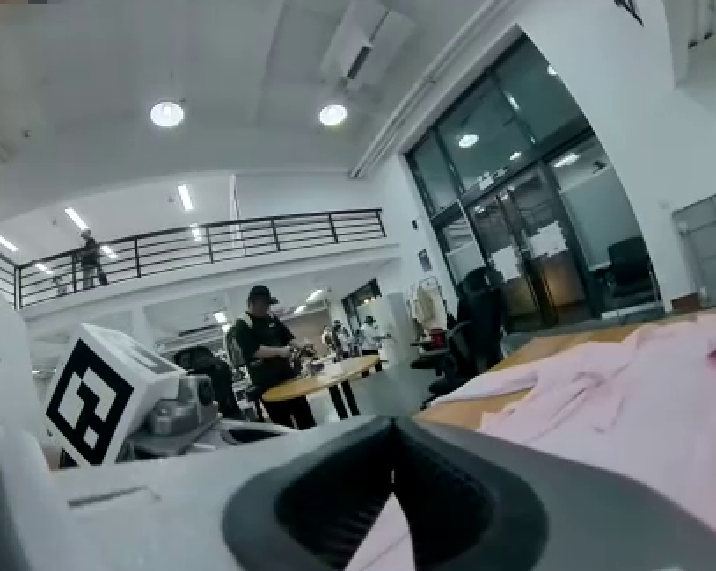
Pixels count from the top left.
- Taking 2 meters as the threshold, is the point at (173,178) beyond it from the camera? True or false?
= true
- Say the depth of the point at (505,313). Measure in metres. Roughly is fine. Just the number.
= 4.4
- distance the point at (484,294) and the point at (613,166)
Measure in metres. Roughly is fine. Just the number.
= 2.8
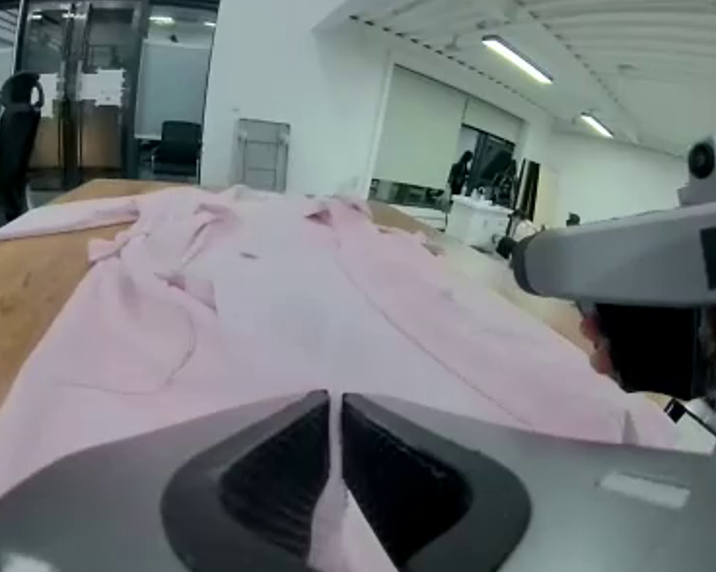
- Taking 7 meters as the threshold, is the point at (574,102) beyond it from the camera? True or false?
= false
- Say the depth of the point at (246,84). Measure in metres. Roughly is fine. Just the number.
= 2.9
- distance the point at (565,55) and the point at (246,84)
Measure in metres. Roughly is fine. Just the number.
= 3.8
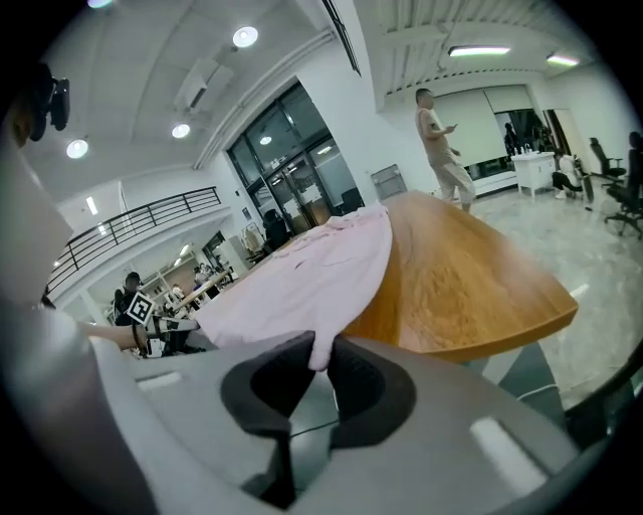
- Taking 0.1 meters as the threshold, is the point at (237,323) beyond it from the camera? True or false?
= true
- Say the depth of the point at (260,184). Measure in metres. Roughly is fine. Just the number.
= 4.7
- distance the point at (281,267) and the point at (237,323)
Measure in metres. Roughly is fine. Just the number.
= 0.3
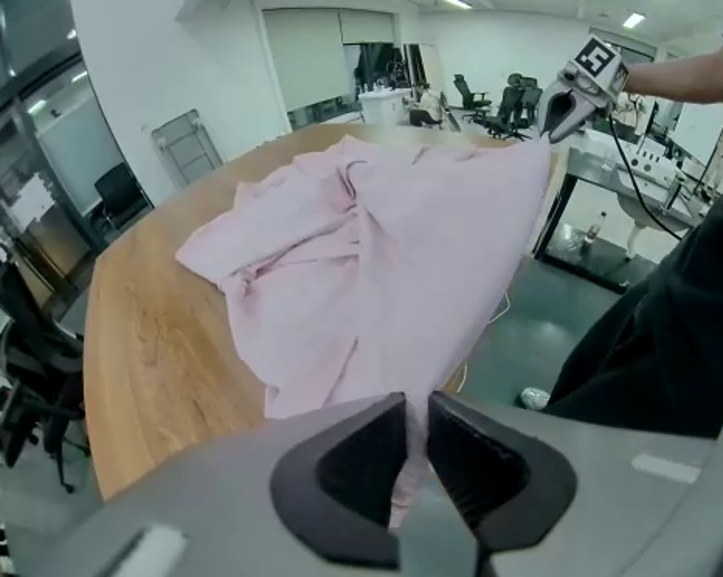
- Taking 1.5 meters as the threshold, is the point at (540,355) beyond it from the camera? True or false?
= false
- Say the depth of the point at (264,100). Measure in metres. Roughly is fine. Just the number.
= 3.0
- distance the point at (315,264) and the point at (264,100)
Measure in metres. Roughly is fine. Just the number.
= 4.2
